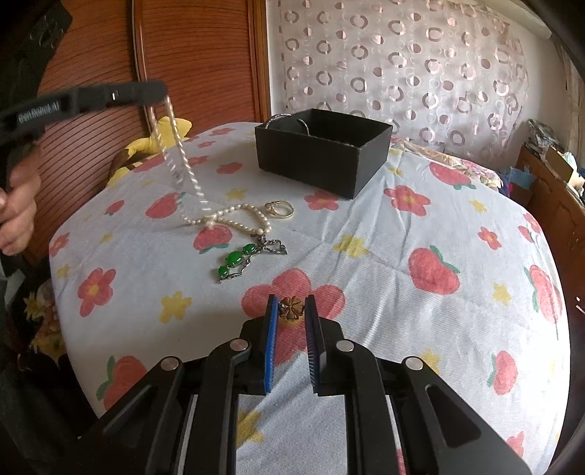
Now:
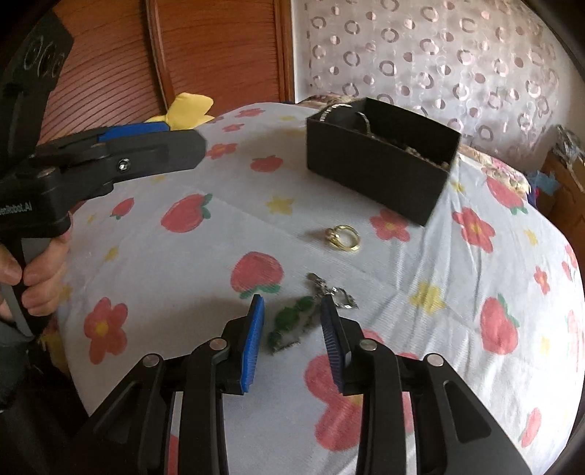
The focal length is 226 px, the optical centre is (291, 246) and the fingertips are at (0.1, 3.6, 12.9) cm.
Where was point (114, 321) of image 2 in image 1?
[104, 282]
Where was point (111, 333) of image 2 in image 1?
[101, 290]
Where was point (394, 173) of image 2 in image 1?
[320, 158]
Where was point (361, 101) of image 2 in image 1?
[307, 111]
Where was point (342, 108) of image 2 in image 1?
[285, 117]
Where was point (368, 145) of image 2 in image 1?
[298, 140]
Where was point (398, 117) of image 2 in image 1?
[333, 119]
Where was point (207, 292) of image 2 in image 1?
[177, 254]
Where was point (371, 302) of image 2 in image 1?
[299, 250]
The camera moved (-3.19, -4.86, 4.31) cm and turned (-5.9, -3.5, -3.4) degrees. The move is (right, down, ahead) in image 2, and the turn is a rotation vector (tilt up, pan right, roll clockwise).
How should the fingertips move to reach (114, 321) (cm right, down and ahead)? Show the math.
Same point in image 1: (104, 282)
Lens distortion: too large to triangulate
Estimated depth ≈ 12.1 cm
Right of the camera ≈ -13.0 cm
Down from the camera ≈ 5.5 cm
Offset = (right, down, depth) - fingertips = (-13.0, 5.5, 12.1) - (0.1, 3.6, 12.9) = (-13.1, 1.9, -0.8) cm
Between the fingers? no
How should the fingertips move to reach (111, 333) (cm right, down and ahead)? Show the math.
Same point in image 1: (101, 290)
Lens distortion: too large to triangulate
Estimated depth ≈ 11.6 cm
Right of the camera ≈ -13.1 cm
Down from the camera ≈ 6.3 cm
Offset = (right, down, depth) - fingertips = (-13.1, 6.3, 11.6) - (0.1, 3.6, 12.9) = (-13.2, 2.7, -1.3) cm
Between the fingers? no
